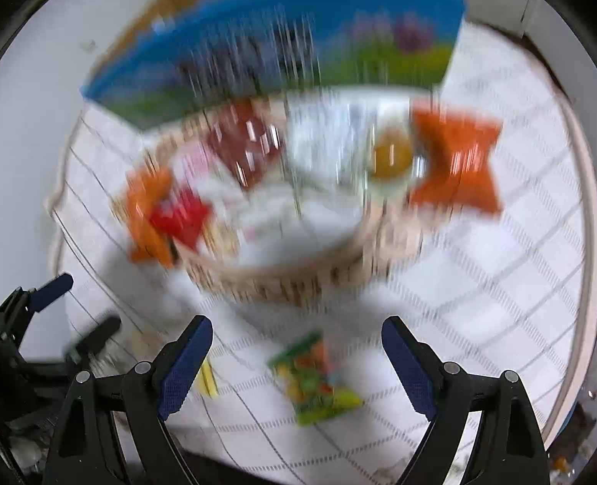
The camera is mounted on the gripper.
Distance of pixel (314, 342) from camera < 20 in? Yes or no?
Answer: Yes
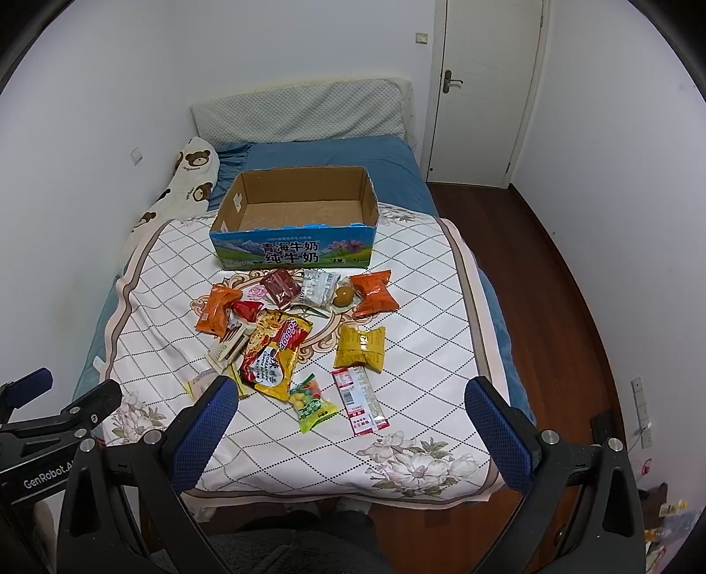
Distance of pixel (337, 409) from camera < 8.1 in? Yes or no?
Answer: No
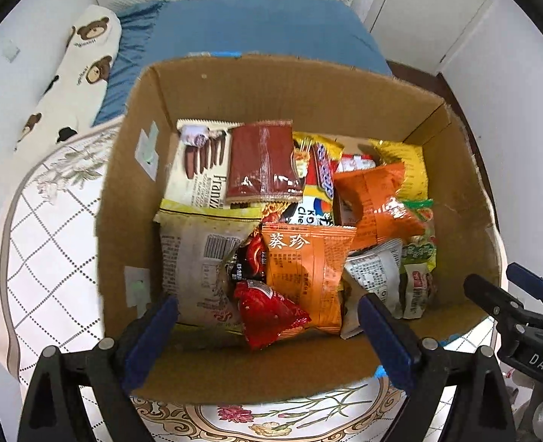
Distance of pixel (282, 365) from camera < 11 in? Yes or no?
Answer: Yes
